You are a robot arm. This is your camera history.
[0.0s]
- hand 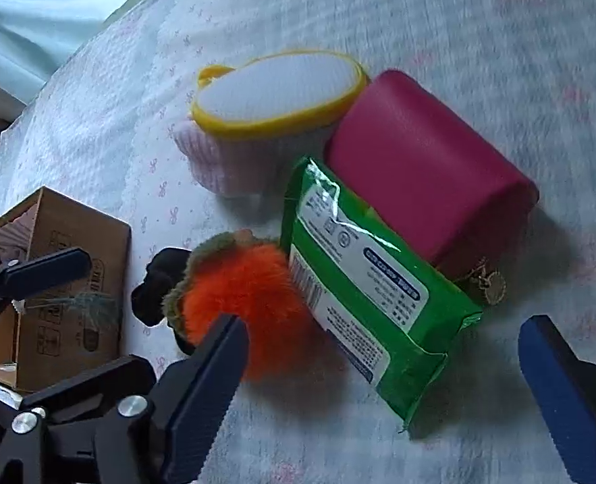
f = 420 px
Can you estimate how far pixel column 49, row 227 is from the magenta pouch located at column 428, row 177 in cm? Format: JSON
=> {"estimate_cm": 30.3}
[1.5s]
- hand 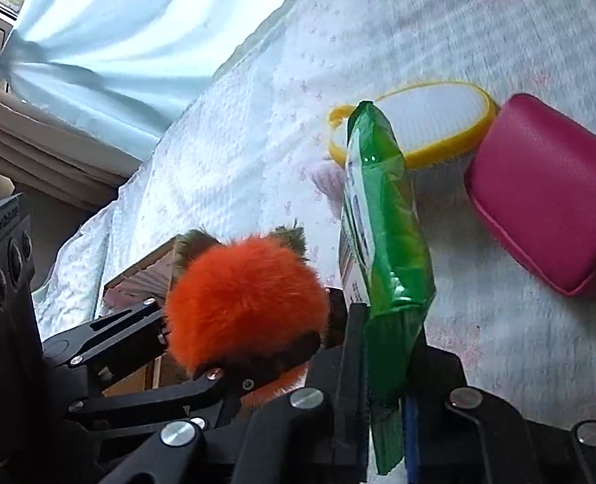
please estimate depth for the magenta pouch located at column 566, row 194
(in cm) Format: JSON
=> {"estimate_cm": 15.0}
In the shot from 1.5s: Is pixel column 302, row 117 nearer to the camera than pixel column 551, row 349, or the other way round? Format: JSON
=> {"estimate": "pixel column 551, row 349"}
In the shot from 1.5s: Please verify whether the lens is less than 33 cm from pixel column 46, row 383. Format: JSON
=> {"estimate": true}
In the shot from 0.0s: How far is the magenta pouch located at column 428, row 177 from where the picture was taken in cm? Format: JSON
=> {"estimate_cm": 16.5}
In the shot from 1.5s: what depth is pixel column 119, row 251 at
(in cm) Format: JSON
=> {"estimate_cm": 107.9}
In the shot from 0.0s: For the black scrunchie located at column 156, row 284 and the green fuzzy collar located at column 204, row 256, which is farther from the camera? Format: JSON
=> {"estimate": "black scrunchie"}
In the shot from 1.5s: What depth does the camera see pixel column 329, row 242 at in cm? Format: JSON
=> {"estimate_cm": 34.8}
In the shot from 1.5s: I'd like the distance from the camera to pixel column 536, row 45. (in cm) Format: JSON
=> {"estimate_cm": 22.4}
